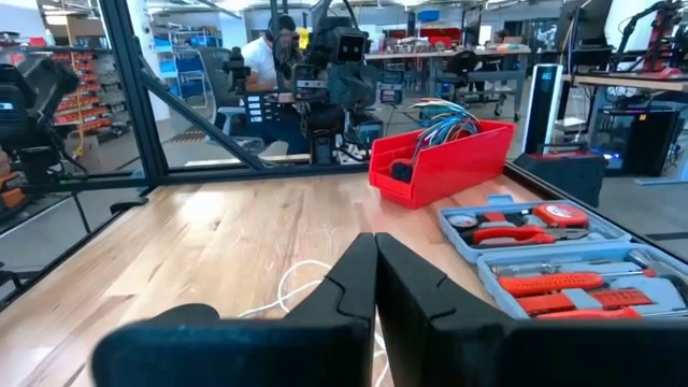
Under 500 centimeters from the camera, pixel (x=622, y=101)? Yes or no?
yes
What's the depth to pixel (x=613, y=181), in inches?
The depth is 105.5 inches.
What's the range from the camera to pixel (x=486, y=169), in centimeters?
I'd estimate 64.8 centimeters.
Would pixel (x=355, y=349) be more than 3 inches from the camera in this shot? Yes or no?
no
